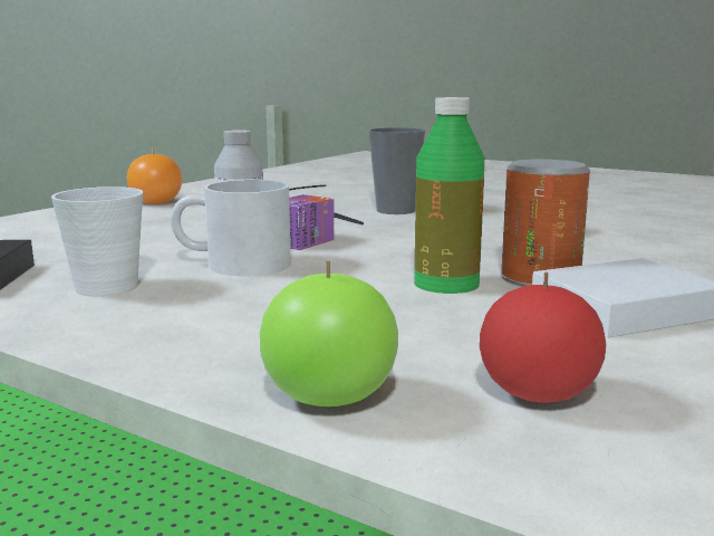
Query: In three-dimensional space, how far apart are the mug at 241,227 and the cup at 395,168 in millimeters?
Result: Around 334 mm.
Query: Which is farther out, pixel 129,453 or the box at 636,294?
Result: Pixel 129,453.
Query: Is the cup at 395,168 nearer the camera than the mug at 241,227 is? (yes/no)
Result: No.
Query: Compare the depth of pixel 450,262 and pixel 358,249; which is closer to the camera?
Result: Pixel 450,262.
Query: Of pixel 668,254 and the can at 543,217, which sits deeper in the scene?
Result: Pixel 668,254.
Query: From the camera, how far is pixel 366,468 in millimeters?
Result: Around 379 mm.
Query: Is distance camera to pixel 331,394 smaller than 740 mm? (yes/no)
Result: Yes.
